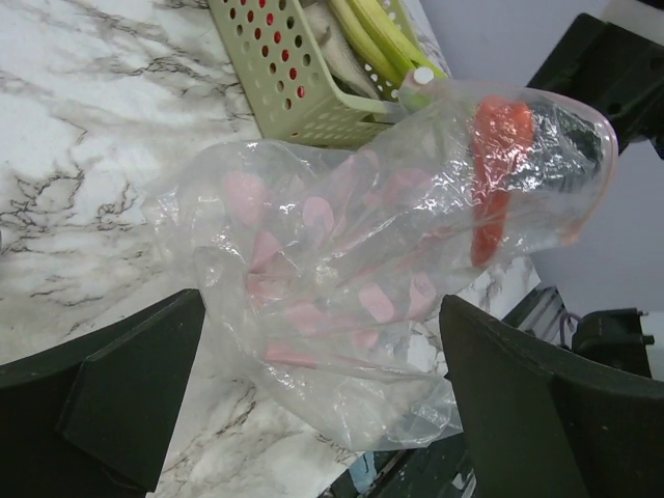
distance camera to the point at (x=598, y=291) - 72.4 cm.
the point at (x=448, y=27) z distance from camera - 79.6 cm.
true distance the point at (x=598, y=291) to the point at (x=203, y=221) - 73.7 cm.
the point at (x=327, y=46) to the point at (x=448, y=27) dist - 52.7 cm.
